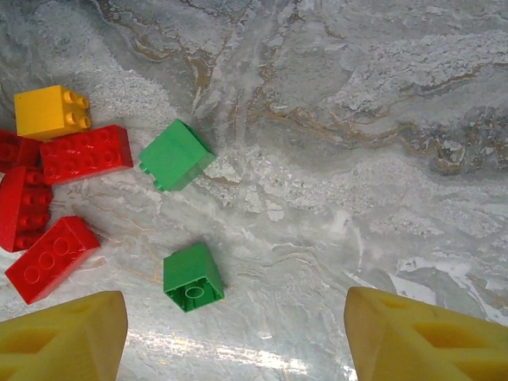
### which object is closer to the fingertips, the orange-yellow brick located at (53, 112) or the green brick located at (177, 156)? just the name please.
the green brick

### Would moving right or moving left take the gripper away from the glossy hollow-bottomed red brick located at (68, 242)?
right

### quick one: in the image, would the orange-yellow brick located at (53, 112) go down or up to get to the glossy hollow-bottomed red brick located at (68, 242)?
down

